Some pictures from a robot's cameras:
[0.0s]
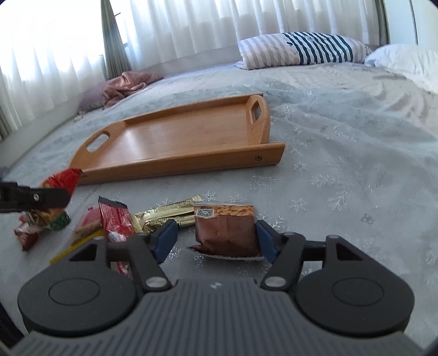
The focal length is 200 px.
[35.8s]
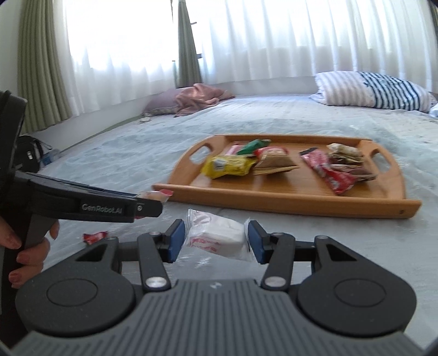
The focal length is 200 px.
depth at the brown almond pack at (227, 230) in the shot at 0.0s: 12.3 centimeters
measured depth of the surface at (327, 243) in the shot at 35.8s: 7.9 centimeters
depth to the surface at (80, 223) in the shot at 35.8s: 25.5 centimeters
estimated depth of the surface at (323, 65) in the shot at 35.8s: 124.4 centimeters
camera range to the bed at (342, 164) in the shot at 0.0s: 19.5 centimeters
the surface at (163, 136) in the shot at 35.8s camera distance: 58.9 centimeters
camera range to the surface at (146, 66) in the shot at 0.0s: 155.3 centimeters
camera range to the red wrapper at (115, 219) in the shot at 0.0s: 17.7 centimeters
